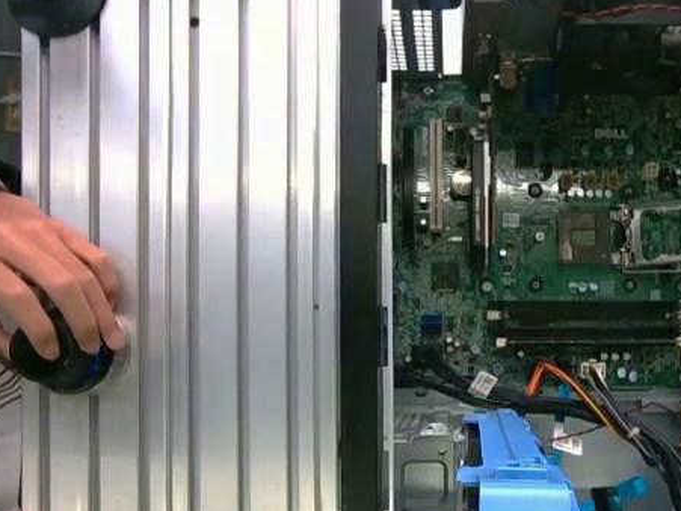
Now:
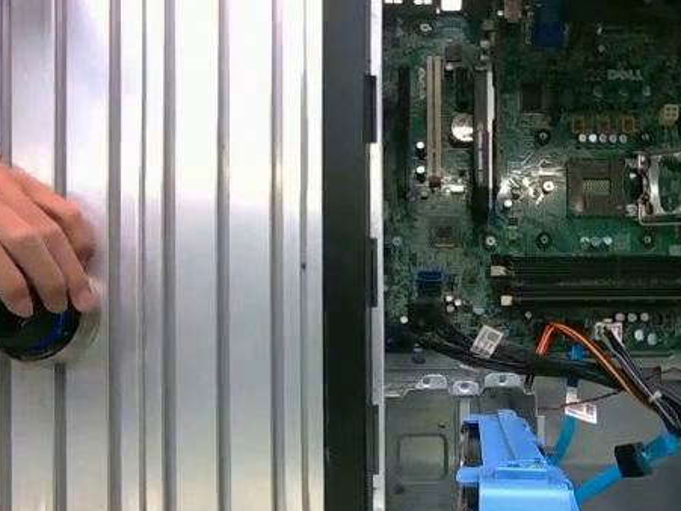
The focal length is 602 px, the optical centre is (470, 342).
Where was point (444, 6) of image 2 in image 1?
[446, 71]
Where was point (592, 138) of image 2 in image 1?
[580, 192]
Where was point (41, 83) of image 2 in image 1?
[77, 139]
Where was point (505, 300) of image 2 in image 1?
[499, 342]
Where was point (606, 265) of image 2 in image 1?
[592, 308]
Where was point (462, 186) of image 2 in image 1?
[461, 236]
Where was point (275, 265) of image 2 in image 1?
[290, 305]
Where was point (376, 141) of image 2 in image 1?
[386, 221]
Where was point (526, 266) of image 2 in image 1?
[519, 309]
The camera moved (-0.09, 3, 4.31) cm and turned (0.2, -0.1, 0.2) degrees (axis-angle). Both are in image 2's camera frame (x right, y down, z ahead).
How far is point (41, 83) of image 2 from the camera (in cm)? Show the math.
Same point in image 1: (77, 139)
Lens distortion: too large to triangulate
Depth: about 44.0 cm
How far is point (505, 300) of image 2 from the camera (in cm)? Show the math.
Same point in image 1: (499, 342)
Lens distortion: small
Without the rotation = (499, 342) rotated by (-0.2, 0.1, -0.2) degrees = (500, 344)
Parallax in y = 344 - 300 = 44 px
Pixels from centre = 344 - 342 = 2 px
Depth = (focal length * move down - pixels from centre * move ahead) / parallax = (602 * 3 - 2 * 4.31) / 44 = (1806 - 8.62) / 44 = 1797.38 / 44 = 40.8 cm
